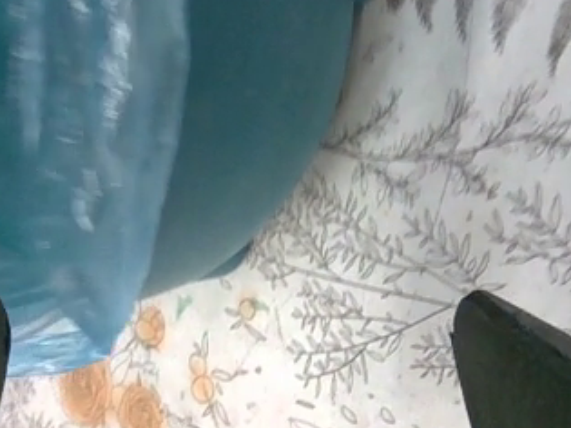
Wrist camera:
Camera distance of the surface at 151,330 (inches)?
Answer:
Approximately 13 in.
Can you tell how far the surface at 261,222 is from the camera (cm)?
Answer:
Approximately 24 cm.
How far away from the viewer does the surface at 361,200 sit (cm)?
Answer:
Approximately 27 cm.
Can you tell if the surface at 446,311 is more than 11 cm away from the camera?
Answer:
Yes.
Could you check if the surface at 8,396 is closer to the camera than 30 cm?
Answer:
No.
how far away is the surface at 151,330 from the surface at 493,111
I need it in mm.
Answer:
Approximately 175 mm.
